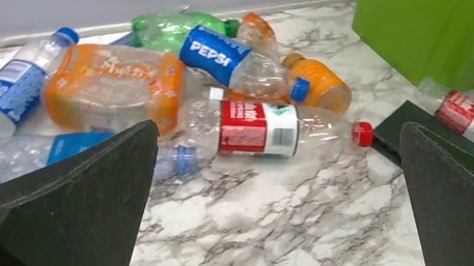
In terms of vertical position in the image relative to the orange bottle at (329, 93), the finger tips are further down.
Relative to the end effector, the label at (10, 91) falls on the left.
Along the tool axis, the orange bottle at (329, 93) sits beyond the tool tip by 245 millimetres.
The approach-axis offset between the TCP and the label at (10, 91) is 195 millimetres.
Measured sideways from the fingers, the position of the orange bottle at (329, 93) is 49 millimetres right.
